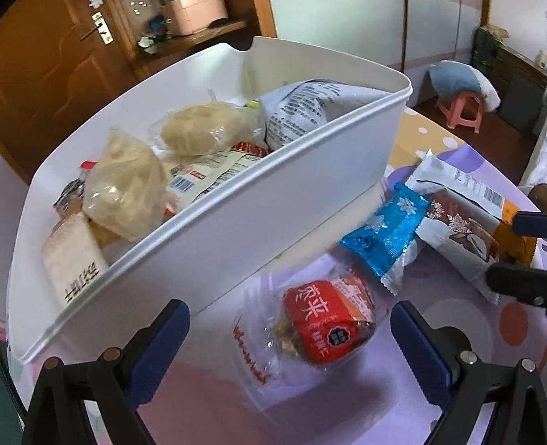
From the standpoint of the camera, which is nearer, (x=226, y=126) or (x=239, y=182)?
(x=239, y=182)

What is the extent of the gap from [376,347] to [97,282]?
14.8 centimetres

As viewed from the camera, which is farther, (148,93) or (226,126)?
(148,93)

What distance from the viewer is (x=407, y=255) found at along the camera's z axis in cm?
13.7

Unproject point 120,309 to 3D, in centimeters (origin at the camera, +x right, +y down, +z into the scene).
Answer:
(-7.5, 4.1, 10.0)

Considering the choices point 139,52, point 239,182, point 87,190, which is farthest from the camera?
point 139,52

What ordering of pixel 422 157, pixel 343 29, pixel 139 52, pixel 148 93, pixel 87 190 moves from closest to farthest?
1. pixel 87 190
2. pixel 422 157
3. pixel 148 93
4. pixel 343 29
5. pixel 139 52

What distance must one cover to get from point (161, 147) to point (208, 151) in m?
0.07

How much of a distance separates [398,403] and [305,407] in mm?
55

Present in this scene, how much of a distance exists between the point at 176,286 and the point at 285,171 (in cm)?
7.8

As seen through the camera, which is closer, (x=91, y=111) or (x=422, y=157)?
(x=422, y=157)

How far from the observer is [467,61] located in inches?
48.70

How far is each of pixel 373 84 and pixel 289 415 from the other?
225mm

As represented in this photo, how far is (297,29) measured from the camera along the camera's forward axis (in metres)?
0.64

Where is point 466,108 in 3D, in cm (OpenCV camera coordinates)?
(123.3, -76.3, 112.7)

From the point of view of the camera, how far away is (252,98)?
30.4 cm

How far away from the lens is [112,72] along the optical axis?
0.85 m

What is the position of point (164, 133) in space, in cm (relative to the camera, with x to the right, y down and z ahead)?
(-9.8, -8.0, 19.8)

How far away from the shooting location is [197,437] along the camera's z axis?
0.357 ft

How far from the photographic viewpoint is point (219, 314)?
15.5 cm

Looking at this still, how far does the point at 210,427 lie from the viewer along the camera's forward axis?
112 mm

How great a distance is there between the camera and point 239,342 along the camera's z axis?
128 millimetres

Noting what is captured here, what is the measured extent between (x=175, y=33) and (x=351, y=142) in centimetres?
90.6
